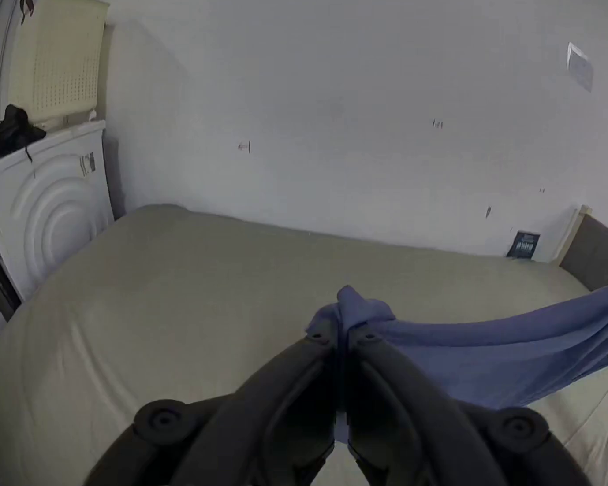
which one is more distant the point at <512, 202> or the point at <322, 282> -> It's the point at <512, 202>.
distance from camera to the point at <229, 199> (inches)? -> The camera is 36 in from the point at <229, 199>.
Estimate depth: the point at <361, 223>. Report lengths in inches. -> Depth: 35 in.
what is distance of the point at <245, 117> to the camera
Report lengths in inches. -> That's 29 in.
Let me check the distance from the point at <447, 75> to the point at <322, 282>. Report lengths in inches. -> Just about 30 in.
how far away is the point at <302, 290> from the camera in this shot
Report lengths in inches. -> Close to 25 in.
